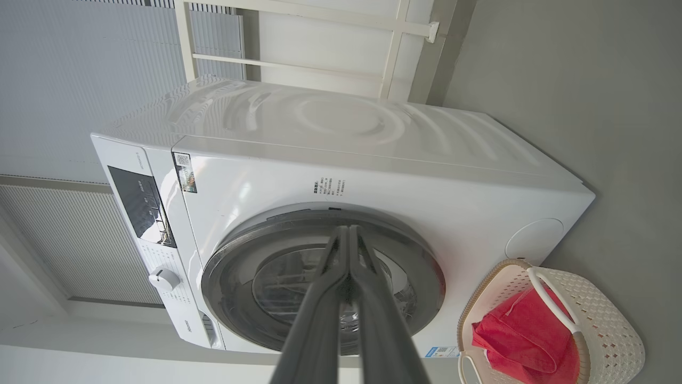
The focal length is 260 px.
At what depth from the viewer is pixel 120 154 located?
1.300 feet

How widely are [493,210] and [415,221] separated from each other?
0.135 m

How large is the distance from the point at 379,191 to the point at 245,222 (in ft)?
0.777

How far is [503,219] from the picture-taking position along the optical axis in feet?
1.510

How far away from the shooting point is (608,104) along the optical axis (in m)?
0.445

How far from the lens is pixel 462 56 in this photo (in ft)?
3.247

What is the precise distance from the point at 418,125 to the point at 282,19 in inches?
34.99

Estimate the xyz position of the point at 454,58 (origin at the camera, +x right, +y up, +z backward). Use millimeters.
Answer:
(459, 609, -1027)

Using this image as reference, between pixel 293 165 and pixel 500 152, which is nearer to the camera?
pixel 293 165

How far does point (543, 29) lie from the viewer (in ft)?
1.976

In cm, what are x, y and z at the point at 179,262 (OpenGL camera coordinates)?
(-32.1, -10.2, -52.1)

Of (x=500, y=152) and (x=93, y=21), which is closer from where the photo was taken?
(x=500, y=152)

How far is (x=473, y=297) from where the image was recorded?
56.8 cm

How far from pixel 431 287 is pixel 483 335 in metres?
0.131

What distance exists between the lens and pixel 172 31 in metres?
1.056

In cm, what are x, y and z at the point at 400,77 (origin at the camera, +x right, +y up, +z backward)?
(29.7, 65.2, -125.8)

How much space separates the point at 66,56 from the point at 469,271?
5.796 ft

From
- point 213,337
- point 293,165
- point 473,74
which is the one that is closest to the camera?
point 293,165

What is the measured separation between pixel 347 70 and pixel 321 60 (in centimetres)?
12.6

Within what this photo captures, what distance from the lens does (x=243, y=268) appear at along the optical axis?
1.685ft

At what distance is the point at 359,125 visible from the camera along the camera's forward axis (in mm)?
558

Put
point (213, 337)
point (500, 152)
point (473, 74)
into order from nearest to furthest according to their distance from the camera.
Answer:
point (500, 152), point (213, 337), point (473, 74)

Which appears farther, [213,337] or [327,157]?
[213,337]
